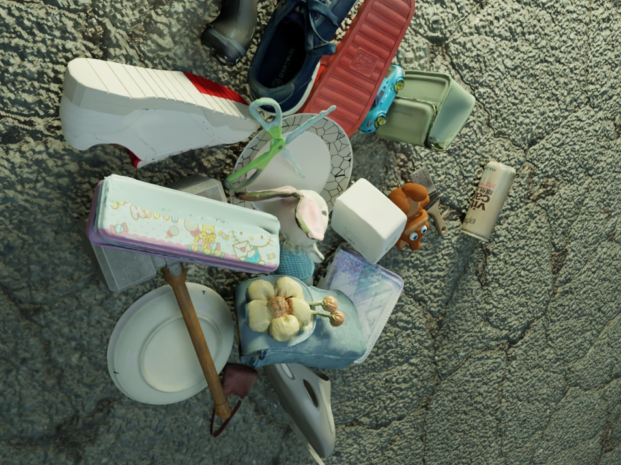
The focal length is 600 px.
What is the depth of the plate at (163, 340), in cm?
81.2
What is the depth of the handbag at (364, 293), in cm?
94.1
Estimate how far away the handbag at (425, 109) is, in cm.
86.3
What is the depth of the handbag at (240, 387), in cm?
89.6
